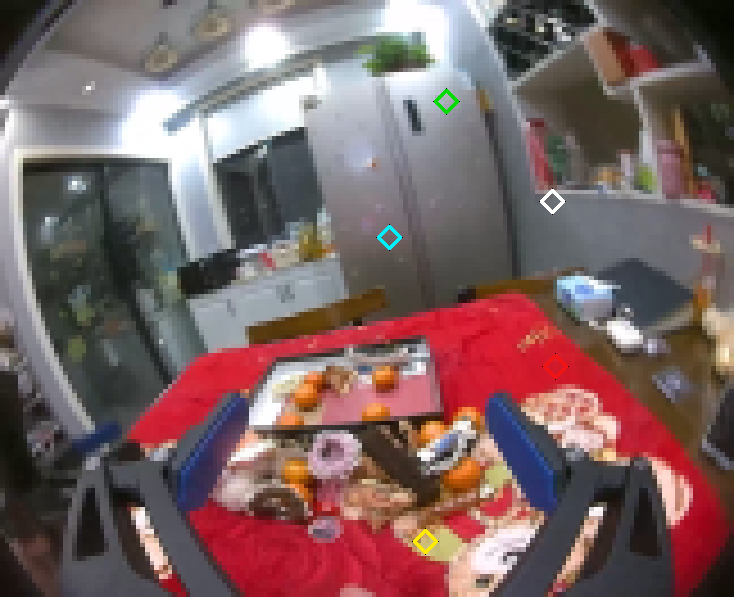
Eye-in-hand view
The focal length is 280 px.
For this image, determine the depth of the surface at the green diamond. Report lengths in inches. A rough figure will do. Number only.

42

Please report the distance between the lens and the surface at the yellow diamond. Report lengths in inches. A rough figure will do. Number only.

8

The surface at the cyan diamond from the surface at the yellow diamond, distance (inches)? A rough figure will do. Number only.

51

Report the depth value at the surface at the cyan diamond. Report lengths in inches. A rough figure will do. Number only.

53

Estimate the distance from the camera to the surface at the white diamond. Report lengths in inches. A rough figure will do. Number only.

35

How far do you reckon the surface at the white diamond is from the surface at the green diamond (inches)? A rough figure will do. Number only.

28

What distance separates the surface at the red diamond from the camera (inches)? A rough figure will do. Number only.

15

